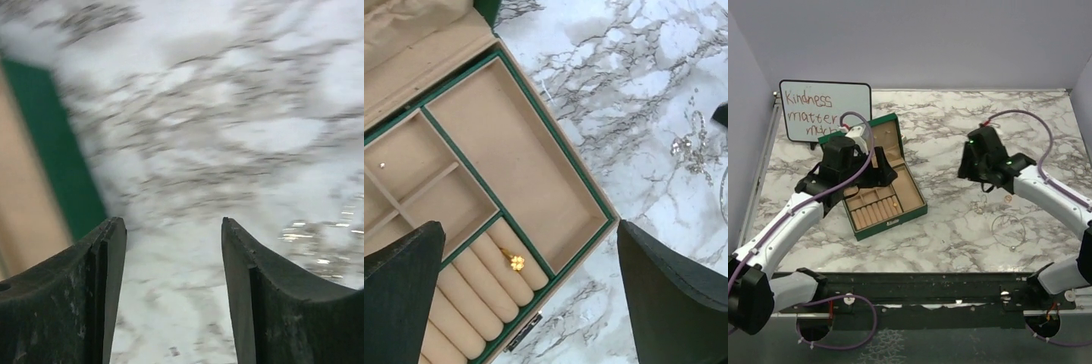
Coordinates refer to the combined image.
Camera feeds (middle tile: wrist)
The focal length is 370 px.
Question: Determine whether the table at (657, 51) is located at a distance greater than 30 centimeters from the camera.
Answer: Yes

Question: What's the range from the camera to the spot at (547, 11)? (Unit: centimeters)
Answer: 33.2

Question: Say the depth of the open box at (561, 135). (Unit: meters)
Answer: 0.270

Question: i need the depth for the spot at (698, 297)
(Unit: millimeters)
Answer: 74

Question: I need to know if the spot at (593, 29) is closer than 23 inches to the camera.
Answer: Yes

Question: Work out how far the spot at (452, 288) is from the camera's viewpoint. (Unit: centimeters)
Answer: 23.4

